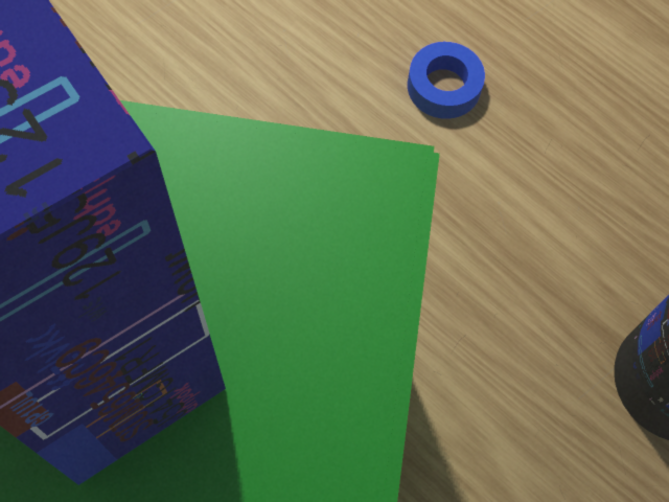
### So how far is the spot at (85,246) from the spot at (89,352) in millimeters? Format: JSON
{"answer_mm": 61}

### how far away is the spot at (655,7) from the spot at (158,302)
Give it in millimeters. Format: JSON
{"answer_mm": 633}

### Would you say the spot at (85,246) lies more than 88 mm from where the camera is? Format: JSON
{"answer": true}

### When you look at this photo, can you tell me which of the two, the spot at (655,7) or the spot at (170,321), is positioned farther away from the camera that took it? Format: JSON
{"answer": "spot at (655,7)"}

